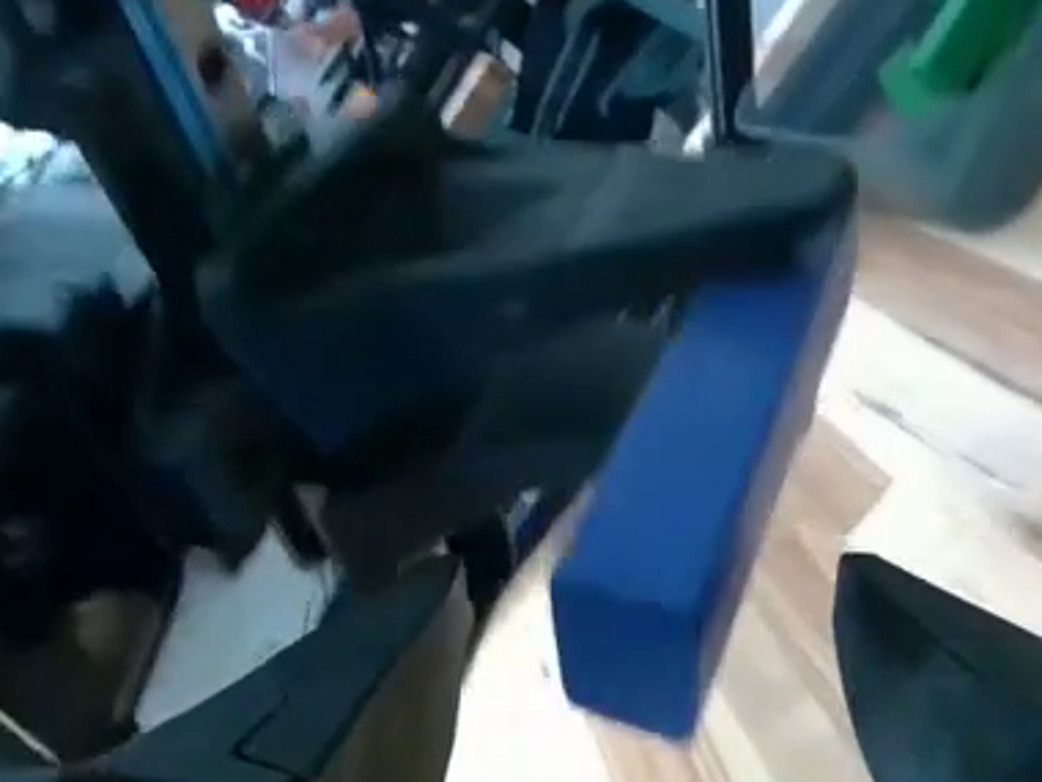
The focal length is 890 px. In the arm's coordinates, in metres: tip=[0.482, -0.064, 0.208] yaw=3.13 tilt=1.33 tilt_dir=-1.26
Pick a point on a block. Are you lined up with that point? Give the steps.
Block: at (697, 503)
Where the gripper would land if lowered straight down: right of the image
Error right in the image: about 0.019 m, after correcting for the viewing angle (in raw pixels, the point is left of the landing spot)
Error up in the image: about -0.006 m
Image right, in the arm's axes = (cos(yaw), sin(yaw)) = (cos(3.13), sin(3.13)) = (-1.000, 0.012)
Image up, in the arm's axes = (-sin(yaw), cos(yaw)) = (-0.012, -1.000)
Move = error right * image right + error up * image up = 0.019 * (-1.000, 0.012) + (-0.006) * (-0.012, -1.000) = (-0.019, 0.006) m
Goal = tip + move = (0.482, -0.064) + (-0.019, 0.006) = (0.463, -0.058) m
Length of the move = sqrt((-0.019)^2 + 0.006^2) = 0.01992 m
Lined up (within 0.02 m)? 0.01992 < 0.02, so yes
